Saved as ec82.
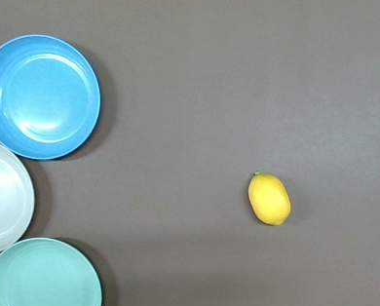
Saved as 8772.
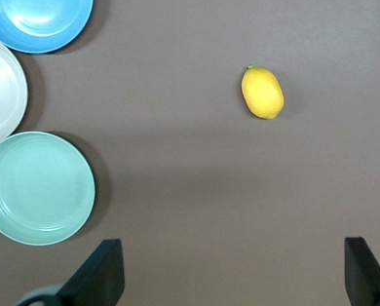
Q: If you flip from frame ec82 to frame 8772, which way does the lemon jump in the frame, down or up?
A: Up.
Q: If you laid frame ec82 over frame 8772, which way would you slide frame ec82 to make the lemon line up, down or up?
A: Up.
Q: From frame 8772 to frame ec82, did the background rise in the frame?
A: No.
